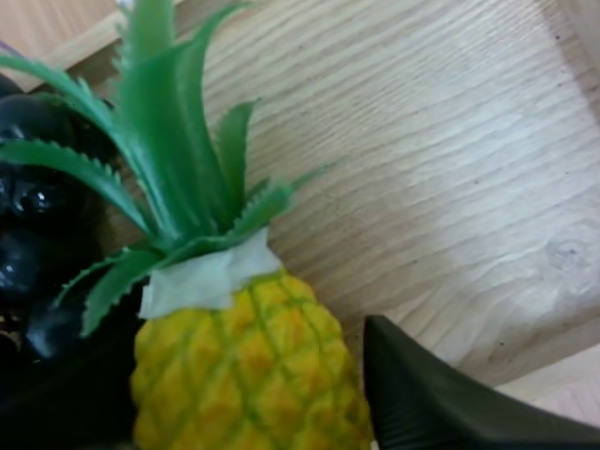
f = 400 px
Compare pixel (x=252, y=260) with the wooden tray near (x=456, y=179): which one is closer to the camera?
Pixel (x=252, y=260).
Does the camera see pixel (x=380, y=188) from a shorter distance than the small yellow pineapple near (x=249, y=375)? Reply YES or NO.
NO.
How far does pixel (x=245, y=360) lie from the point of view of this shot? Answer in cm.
8.3 cm.
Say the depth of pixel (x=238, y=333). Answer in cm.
8.6 cm.
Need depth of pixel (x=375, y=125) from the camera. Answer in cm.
12.9 cm.
